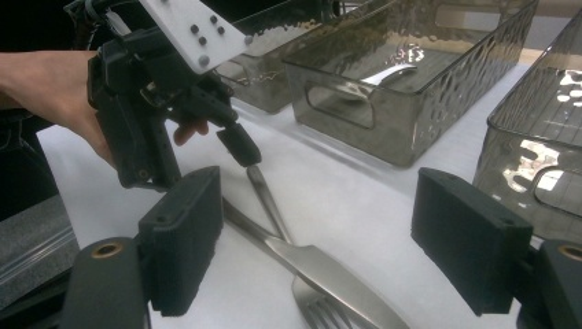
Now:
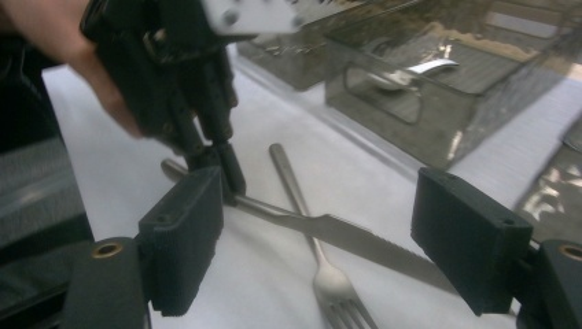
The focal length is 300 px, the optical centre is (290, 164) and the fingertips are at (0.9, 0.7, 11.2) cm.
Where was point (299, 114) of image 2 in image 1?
[273, 135]
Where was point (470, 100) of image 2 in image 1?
[412, 99]
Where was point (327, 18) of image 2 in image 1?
[285, 44]
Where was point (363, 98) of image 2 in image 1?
[328, 111]
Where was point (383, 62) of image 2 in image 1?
[340, 76]
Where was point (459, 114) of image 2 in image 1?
[405, 113]
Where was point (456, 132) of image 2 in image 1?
[413, 129]
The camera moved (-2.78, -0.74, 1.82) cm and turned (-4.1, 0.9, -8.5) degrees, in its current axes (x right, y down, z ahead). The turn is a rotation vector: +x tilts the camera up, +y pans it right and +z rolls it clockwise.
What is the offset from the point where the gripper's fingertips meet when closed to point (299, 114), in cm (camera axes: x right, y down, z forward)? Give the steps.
Match in image 1: (273, 135)
Lens distortion: small
Corrected for the turn = (273, 135) rotated by (4.1, -0.9, 8.5) degrees = (274, 111)
Parallax in x = 274 - 299 = -25 px
Pixels from centre = 274 - 290 = -16 px
Depth = (focal length · move right - pixels from centre · move ahead) / parallax = (300 · (-2.78) - (-16) · 1.82) / (-25) = (-834 - (-29.12)) / (-25) = -804.88 / (-25) = 32.2 cm
Right of the camera = (x - centre x) · depth / focal length = (299 - 290) · 32.2 / 300 = 1.0 cm
Down from the camera = (y - centre y) · depth / focal length = (114 - 164) · 32.2 / 300 = -5.4 cm
From the fingertips = (right, down, depth) - fingertips = (1.0, -5.4, 32.2) - (0.9, 0.7, 11.2) = (0.1, -6.1, 21.0) cm
Is that point where the fingertips would close? no
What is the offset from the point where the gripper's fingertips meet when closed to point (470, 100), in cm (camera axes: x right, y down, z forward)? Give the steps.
Match in image 1: (412, 99)
Lens distortion: small
Corrected for the turn = (412, 99) rotated by (4.1, -0.9, 8.5) degrees = (418, 95)
Parallax in x = 418 - 470 = -52 px
Pixels from centre = 418 - 290 = 128 px
Depth = (focal length · move right - pixels from centre · move ahead) / parallax = (300 · (-2.78) - 128 · 1.82) / (-52) = (-834 - 232.96) / (-52) = -1066.96 / (-52) = 20.5 cm
Right of the camera = (x - centre x) · depth / focal length = (470 - 290) · 20.5 / 300 = 12.3 cm
Down from the camera = (y - centre y) · depth / focal length = (100 - 164) · 20.5 / 300 = -4.4 cm
From the fingertips = (right, down, depth) - fingertips = (12.3, -4.4, 20.5) - (0.9, 0.7, 11.2) = (11.4, -5.1, 9.3) cm
Is that point where the fingertips would close? no
